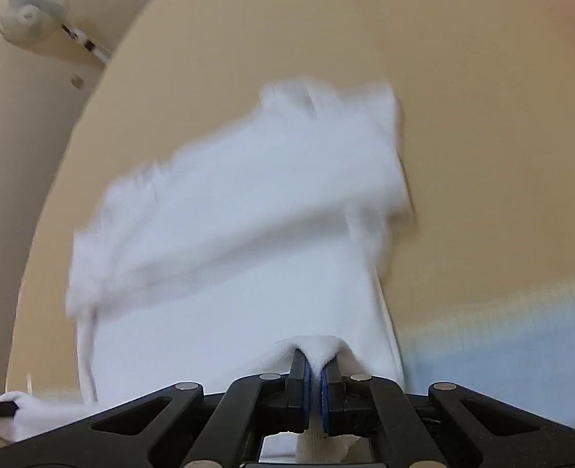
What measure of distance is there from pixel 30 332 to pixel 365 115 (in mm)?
689

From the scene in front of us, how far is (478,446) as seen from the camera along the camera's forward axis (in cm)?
5.6

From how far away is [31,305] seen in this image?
2.118 feet

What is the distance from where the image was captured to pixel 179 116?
2.071 feet

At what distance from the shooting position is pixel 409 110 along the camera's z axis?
0.383 meters

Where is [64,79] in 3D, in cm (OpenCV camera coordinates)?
(-131.5, -92.6, 184.2)

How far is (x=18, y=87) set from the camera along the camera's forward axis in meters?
1.558

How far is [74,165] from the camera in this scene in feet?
2.723

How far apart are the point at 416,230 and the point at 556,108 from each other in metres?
0.198

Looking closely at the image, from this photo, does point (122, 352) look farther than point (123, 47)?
No

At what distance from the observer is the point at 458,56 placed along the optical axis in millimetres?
389

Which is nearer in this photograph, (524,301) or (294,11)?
(524,301)

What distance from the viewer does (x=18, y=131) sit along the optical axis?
1.551 m

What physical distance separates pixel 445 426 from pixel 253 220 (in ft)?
1.051

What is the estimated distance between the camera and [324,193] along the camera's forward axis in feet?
1.167

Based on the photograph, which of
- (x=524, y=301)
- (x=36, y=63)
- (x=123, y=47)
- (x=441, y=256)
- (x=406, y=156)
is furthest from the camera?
(x=36, y=63)

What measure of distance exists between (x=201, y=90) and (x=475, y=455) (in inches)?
26.74

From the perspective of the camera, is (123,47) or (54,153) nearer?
(123,47)

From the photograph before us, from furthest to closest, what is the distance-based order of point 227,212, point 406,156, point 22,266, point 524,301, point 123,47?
1. point 22,266
2. point 123,47
3. point 227,212
4. point 406,156
5. point 524,301

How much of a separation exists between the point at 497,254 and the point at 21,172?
1.986 meters

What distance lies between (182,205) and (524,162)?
1.225ft

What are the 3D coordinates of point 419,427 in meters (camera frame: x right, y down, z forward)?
(0.026, 0.039, 0.067)

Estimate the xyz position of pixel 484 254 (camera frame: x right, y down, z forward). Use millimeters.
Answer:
(155, 14, 275)
